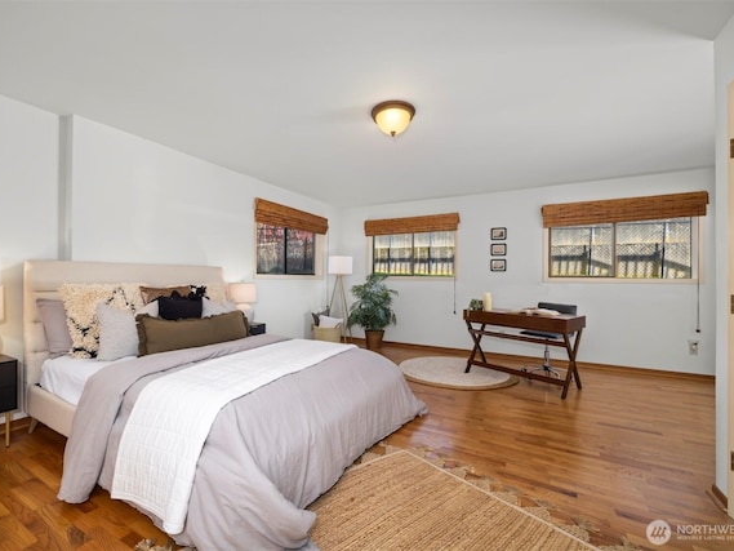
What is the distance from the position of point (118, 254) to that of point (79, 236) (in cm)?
33

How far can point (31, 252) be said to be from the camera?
8.73 feet

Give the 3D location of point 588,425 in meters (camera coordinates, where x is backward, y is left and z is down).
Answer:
(-2.91, -1.77, 1.20)

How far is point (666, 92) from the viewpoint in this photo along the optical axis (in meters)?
2.55

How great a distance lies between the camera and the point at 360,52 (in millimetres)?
2027

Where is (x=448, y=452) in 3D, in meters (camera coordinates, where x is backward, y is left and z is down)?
(-2.38, -0.54, 1.18)

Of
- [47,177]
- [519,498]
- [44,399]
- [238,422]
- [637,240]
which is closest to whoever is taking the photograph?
[238,422]

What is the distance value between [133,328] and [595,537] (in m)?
2.94

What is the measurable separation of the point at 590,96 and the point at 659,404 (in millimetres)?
2865

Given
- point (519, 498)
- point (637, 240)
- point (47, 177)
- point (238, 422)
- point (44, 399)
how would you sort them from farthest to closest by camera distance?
1. point (637, 240)
2. point (47, 177)
3. point (44, 399)
4. point (519, 498)
5. point (238, 422)

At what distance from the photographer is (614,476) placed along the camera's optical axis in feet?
7.08

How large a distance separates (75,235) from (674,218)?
6.34 m

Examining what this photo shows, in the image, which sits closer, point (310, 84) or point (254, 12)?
point (254, 12)

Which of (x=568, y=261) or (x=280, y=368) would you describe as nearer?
(x=280, y=368)

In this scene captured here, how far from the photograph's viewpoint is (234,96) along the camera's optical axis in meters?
2.49

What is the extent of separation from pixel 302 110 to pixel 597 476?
124 inches

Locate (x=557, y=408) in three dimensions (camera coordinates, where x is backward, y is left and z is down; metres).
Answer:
(-3.27, -1.72, 1.20)

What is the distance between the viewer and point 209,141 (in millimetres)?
3347

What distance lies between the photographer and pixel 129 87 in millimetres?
2364

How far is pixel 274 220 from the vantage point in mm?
4849

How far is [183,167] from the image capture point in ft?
12.1

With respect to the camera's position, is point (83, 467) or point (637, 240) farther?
point (637, 240)

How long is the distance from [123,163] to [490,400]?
4.10m
